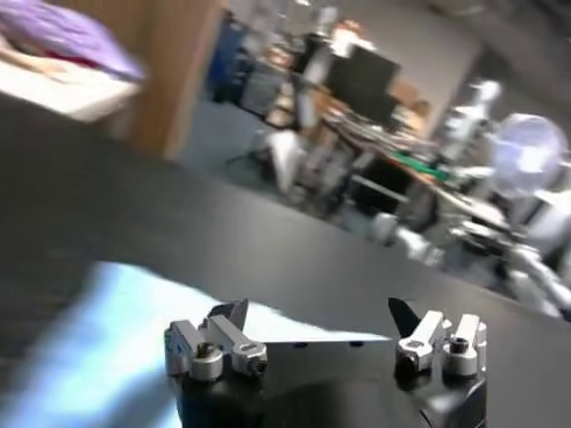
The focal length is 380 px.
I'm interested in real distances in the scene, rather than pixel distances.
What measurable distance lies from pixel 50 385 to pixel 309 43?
300.0 cm

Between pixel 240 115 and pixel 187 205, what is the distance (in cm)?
525.0

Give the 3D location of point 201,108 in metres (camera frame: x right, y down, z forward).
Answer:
(-1.031, -1.300, 4.794)

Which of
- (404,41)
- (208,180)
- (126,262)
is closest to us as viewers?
(126,262)

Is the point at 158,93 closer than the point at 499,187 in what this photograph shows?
Yes

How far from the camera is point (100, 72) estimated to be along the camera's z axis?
2.619 feet

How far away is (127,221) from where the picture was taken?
38.2 cm

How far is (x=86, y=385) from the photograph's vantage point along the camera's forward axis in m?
0.217

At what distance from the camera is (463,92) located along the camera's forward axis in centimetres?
642.3

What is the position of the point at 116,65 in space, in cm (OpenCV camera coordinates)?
(-35.9, -31.6, 83.3)

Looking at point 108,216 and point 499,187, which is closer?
point 108,216

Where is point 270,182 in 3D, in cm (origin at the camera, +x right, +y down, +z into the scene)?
(-13.3, -28.8, 347.7)

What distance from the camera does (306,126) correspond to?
3.848 meters

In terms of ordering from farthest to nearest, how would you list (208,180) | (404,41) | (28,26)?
(404,41) → (28,26) → (208,180)

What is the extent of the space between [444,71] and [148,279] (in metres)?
7.199

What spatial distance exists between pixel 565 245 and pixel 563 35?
19.146ft

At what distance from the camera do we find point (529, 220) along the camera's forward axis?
185.3 centimetres

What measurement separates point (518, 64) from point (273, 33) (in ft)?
13.680

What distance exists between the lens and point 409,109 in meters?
6.678

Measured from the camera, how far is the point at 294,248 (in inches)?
19.44

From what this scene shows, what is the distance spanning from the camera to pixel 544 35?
18.822ft

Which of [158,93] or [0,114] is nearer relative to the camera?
[0,114]

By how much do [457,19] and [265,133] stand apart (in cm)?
436.9
